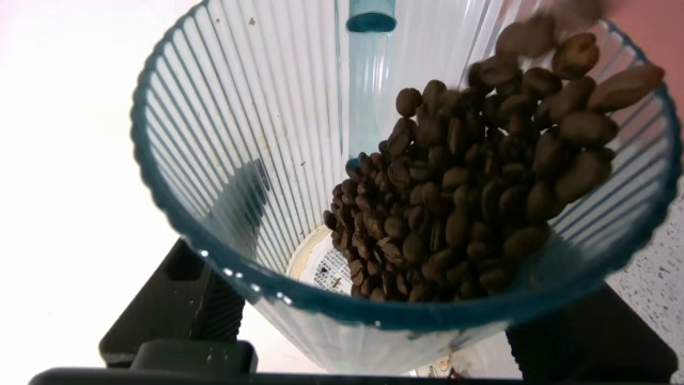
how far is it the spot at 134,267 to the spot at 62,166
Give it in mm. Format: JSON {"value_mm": 117}
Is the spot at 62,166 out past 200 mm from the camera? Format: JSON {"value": true}
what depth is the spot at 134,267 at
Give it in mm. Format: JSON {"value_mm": 342}
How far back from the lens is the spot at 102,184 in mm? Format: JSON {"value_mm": 324}
